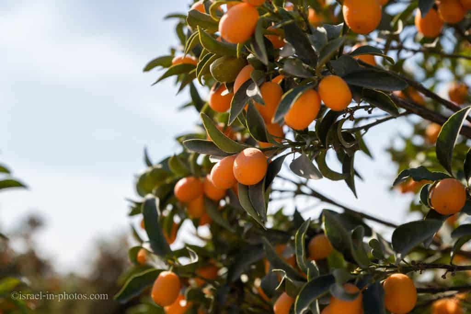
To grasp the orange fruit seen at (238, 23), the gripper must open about 1.0 inches.
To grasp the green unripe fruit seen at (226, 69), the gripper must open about 0.9 inches.
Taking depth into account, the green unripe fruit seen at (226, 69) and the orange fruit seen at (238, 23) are 2.5 inches apart.
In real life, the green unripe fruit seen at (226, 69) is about 1.2 inches long.
